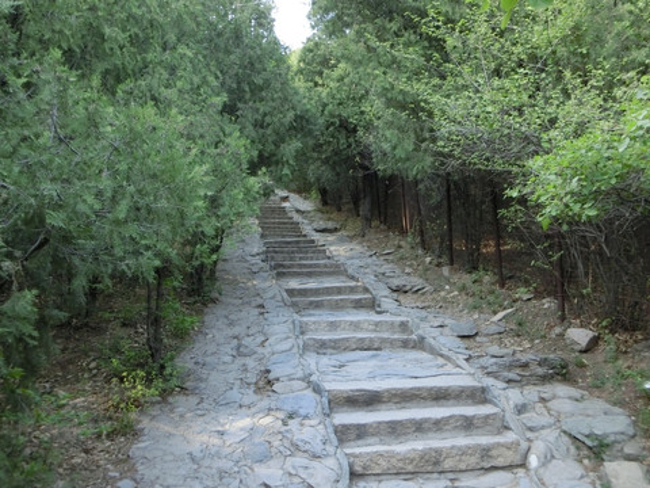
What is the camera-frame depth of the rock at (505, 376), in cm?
568.8
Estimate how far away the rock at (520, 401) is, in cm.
511.7
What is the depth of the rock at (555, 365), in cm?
581.8
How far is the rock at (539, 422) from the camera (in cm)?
486.7
